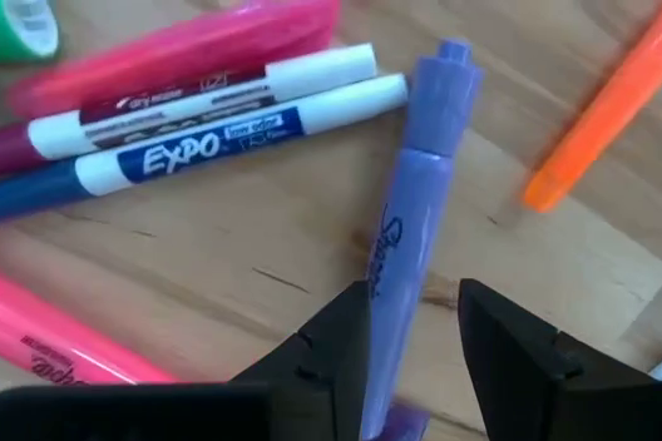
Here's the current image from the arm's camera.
To close the gap between the purple Sharpie highlighter at (411, 251) and the pink highlighter at (172, 57) by moving only the purple Sharpie highlighter at (411, 251), which way should the arm slide it in the image, left or right?
a) left
b) right
a

In a mirrored copy of this image, which would be further right, the purple Sharpie highlighter at (411, 251) or the pink highlighter at (172, 57)?
a) the purple Sharpie highlighter
b) the pink highlighter
b

Which is nearer to bumping into the bottom border of the picture: the purple Sharpie highlighter at (411, 251) or the orange marker at (630, 93)?
a) the orange marker
b) the purple Sharpie highlighter
b

